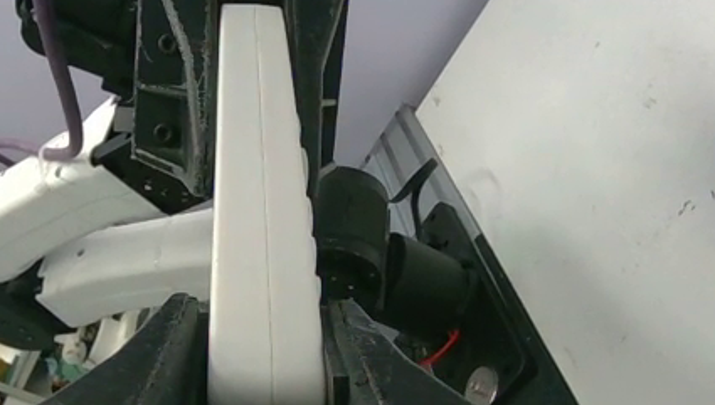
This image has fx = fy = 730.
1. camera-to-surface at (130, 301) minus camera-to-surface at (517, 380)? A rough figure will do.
approximately 7 cm
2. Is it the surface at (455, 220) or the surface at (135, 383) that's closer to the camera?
the surface at (135, 383)
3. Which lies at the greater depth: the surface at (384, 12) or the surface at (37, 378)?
the surface at (37, 378)
